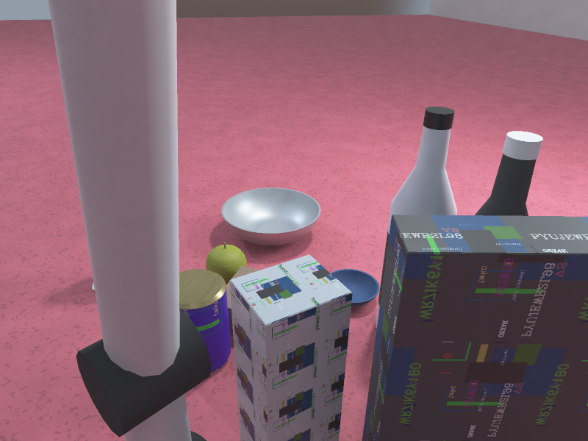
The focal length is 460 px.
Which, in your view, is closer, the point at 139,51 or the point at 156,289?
the point at 139,51

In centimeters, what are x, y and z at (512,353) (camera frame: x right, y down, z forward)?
(15.6, 9.5, 32.7)

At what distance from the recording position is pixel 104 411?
33.2 cm

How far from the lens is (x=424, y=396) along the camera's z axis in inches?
13.69

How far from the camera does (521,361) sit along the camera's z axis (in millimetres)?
330

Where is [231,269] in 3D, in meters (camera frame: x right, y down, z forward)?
(-0.093, 0.072, 0.677)

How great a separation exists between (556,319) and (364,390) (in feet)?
0.902

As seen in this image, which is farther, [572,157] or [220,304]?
[572,157]

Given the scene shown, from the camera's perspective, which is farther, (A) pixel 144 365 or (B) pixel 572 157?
(B) pixel 572 157

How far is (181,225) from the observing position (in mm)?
869

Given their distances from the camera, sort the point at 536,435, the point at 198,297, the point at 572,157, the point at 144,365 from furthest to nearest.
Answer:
the point at 572,157, the point at 198,297, the point at 536,435, the point at 144,365

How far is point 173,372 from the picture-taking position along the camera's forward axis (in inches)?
12.89

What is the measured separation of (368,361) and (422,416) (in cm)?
21.5

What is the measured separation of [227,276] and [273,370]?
0.338 metres

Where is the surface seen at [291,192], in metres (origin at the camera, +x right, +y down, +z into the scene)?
(-0.005, -0.054, 0.890)

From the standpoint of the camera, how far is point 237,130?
138.1 cm

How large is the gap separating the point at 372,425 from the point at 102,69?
35.1cm

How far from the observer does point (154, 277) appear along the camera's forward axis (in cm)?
26.6

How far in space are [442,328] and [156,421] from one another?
22.1 cm

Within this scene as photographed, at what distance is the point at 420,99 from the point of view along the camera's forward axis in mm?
1741

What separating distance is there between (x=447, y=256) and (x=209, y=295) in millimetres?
299

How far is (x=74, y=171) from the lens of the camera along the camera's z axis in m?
1.089

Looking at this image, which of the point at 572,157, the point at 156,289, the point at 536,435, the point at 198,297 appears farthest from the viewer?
the point at 572,157
